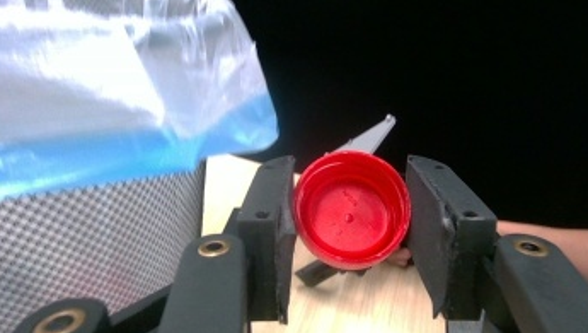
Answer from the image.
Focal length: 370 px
For this image, determine the depth of pixel (128, 190). Answer in centimeters.
16.7

For this image, determine the depth of pixel (307, 320). Answer in centimeters.
35.4

For this image, determine the depth of pixel (295, 132). Answer in centimeters.
140.1

